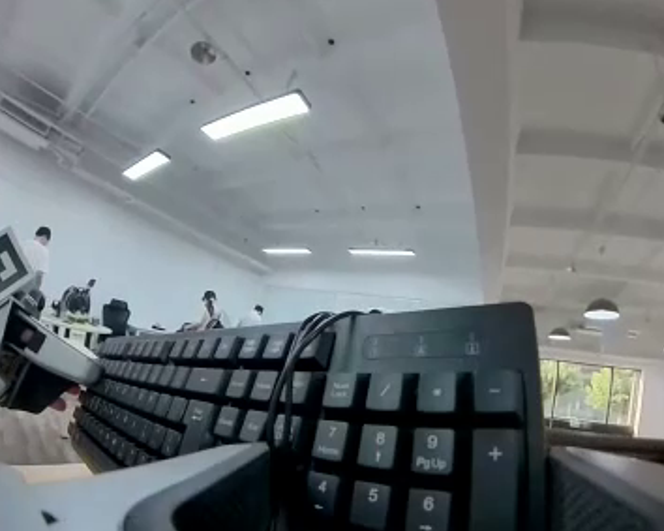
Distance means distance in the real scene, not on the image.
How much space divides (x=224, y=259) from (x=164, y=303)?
5.722 ft

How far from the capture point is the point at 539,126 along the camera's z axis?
2.310 metres

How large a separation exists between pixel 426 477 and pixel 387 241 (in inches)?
233.60

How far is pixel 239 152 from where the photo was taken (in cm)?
437.0

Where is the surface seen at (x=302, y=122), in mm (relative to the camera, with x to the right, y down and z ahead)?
(-402, -1750, 3467)

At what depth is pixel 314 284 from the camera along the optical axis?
6.768 meters

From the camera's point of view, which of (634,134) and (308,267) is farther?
(308,267)

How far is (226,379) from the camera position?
13.0cm

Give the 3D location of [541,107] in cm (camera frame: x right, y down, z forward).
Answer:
(186.9, -161.2, 211.5)

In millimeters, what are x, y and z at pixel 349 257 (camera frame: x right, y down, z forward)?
(389, -172, 6364)

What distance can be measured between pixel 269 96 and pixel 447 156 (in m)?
2.215

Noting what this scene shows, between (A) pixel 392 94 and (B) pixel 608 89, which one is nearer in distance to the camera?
(B) pixel 608 89

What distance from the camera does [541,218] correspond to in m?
3.473

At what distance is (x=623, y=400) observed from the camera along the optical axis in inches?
154.17

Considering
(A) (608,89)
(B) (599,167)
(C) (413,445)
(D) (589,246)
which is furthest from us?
(D) (589,246)

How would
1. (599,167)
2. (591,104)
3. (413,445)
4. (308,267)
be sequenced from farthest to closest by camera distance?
1. (308,267)
2. (599,167)
3. (591,104)
4. (413,445)

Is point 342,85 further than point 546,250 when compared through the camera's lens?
No

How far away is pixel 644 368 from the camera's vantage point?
3.780 meters

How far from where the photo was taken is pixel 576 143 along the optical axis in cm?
223.6

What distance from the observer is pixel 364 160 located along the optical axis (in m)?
3.874

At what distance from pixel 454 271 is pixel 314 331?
5.639 metres

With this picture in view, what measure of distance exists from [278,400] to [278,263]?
24.099 feet

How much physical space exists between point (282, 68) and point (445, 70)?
1.585 metres
